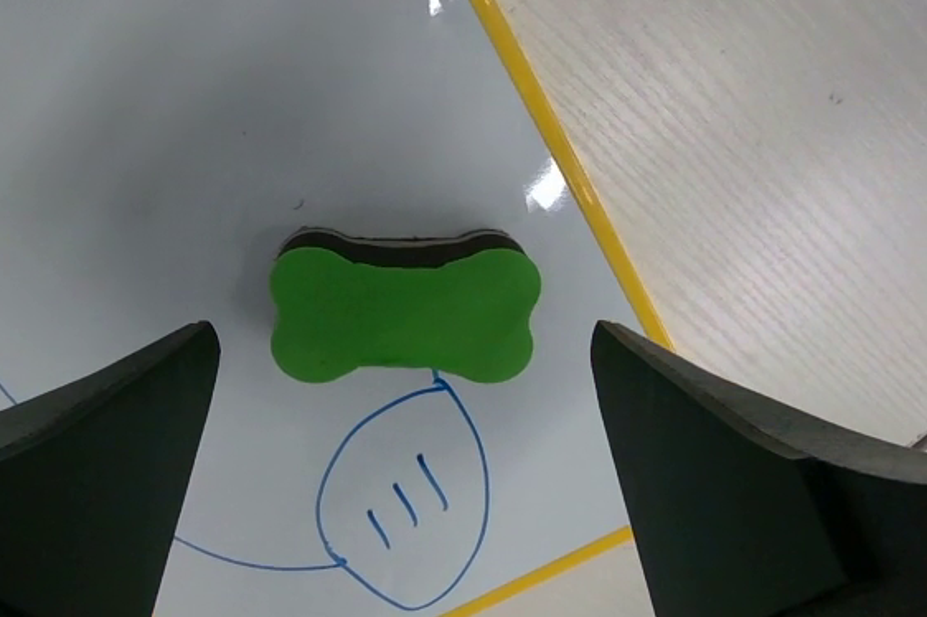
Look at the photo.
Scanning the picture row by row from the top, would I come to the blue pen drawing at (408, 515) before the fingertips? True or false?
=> False.
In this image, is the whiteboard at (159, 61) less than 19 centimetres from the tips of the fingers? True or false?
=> true
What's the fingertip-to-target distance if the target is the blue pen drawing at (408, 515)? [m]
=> Close to 0.10 metres.
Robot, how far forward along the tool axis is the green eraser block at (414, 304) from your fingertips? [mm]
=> 21 millimetres.
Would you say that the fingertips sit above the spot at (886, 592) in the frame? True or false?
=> True.
